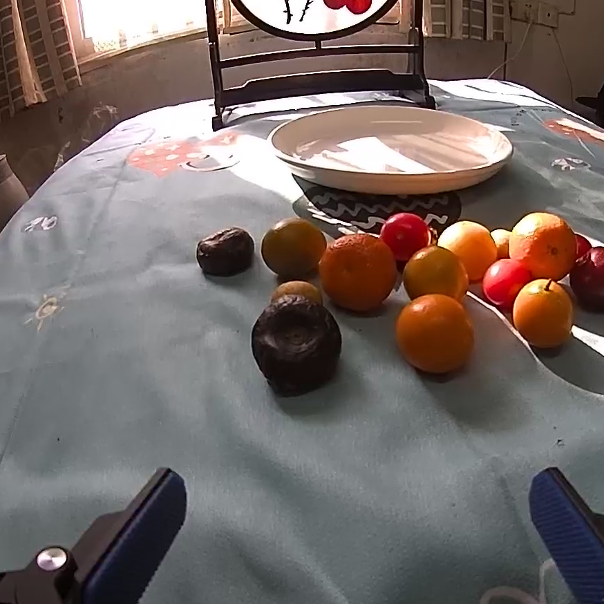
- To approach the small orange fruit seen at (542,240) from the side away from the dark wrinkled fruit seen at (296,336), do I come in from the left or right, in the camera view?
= right
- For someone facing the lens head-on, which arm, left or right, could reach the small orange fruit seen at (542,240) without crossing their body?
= left
